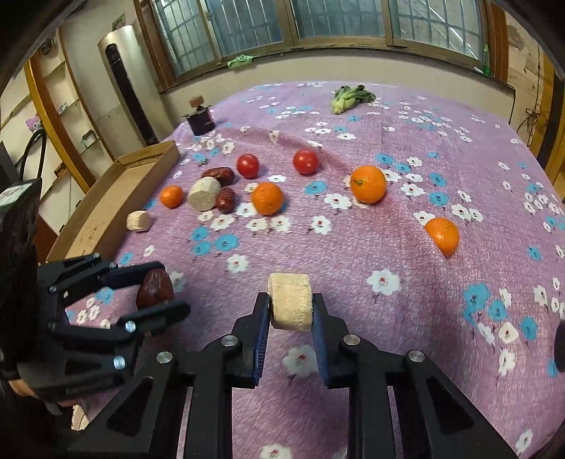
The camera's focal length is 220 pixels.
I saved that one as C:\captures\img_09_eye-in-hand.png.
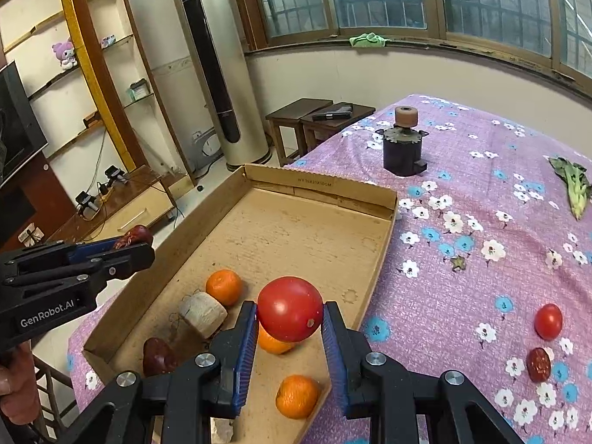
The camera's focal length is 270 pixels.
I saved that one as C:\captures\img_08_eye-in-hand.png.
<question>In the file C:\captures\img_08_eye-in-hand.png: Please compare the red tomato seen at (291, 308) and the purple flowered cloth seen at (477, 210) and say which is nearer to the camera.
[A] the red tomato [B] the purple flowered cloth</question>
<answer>A</answer>
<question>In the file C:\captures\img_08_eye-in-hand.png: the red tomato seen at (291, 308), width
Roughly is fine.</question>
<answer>3 centimeters</answer>
